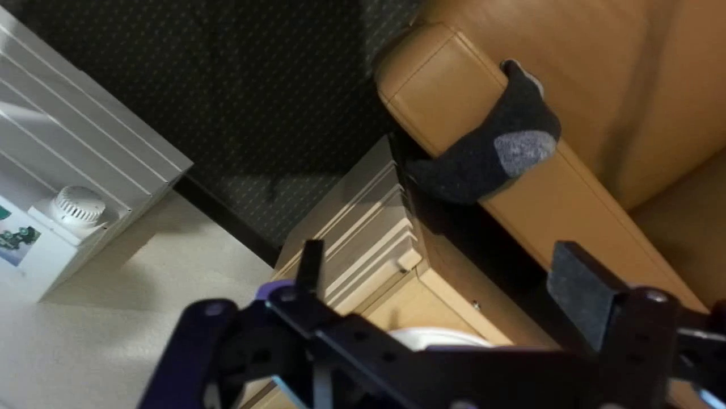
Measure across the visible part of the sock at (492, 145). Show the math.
Actual span ≈ 15.0 cm
Endpoints: (443, 199), (543, 91)
Span in pixels = √((543 - 443)² + (199 - 91)²) = 147 px
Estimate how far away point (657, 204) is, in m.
0.726
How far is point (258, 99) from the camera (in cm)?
114.8
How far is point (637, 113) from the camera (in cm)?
66.5
